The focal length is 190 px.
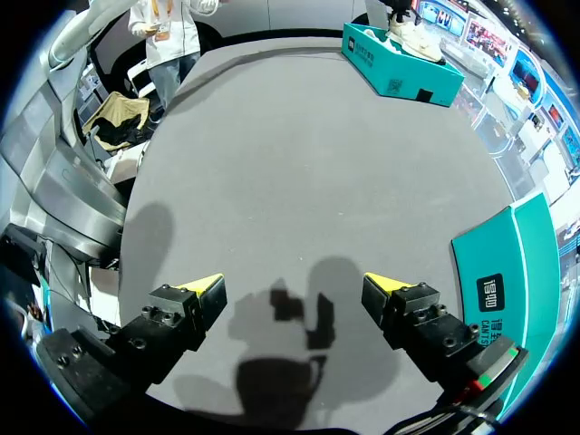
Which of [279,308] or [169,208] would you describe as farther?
[169,208]

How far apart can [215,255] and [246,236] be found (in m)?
0.054

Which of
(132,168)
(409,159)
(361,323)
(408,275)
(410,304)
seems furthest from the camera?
(132,168)

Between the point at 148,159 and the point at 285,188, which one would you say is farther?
the point at 148,159

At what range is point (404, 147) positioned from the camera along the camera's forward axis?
0.334 m

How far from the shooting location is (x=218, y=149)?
0.344m

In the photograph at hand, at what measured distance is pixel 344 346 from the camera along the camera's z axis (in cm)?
19.9

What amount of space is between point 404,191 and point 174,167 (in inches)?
17.31

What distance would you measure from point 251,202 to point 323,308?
0.187 metres

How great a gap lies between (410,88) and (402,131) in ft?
0.576

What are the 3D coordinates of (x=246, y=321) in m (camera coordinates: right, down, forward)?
(-0.062, 0.149, 0.218)

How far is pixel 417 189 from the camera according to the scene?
0.292 metres

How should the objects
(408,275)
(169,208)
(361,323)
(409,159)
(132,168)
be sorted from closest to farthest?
(361,323), (408,275), (169,208), (409,159), (132,168)

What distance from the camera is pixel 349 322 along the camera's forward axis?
8.41 inches

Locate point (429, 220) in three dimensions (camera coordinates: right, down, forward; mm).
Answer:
(228, 21, 267)

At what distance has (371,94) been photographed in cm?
41.6

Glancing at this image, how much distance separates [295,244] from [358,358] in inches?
7.42

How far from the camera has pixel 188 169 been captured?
32.6 centimetres

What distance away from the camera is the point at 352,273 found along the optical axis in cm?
24.2

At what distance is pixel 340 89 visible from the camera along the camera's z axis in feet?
1.394

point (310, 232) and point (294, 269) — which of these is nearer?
point (294, 269)

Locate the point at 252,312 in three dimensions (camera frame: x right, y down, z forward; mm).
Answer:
(-55, 137, 224)

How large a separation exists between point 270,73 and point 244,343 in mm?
644
